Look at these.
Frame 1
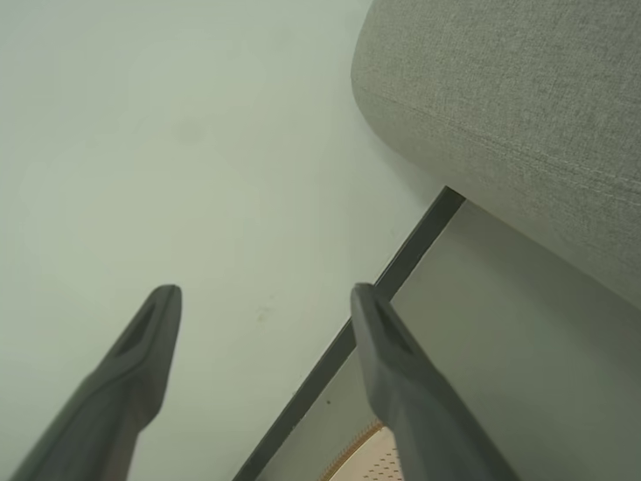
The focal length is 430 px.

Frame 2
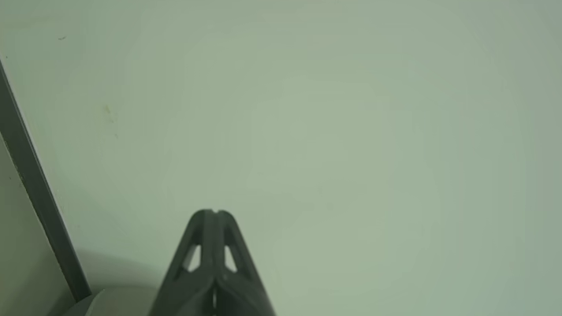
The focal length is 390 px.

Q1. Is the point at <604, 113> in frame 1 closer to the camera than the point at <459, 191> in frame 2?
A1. Yes

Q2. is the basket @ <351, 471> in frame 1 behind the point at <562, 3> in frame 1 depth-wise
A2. Yes

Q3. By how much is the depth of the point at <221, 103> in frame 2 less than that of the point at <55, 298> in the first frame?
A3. 10 cm

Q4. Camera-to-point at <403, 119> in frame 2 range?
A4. 56 cm

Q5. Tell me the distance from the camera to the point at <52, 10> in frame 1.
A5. 49 cm

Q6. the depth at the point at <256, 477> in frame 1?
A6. 96 cm

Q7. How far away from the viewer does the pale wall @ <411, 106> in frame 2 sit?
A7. 56 cm

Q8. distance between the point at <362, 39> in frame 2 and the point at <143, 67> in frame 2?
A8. 29 cm

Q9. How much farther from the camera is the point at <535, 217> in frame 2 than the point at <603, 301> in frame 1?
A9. 11 cm

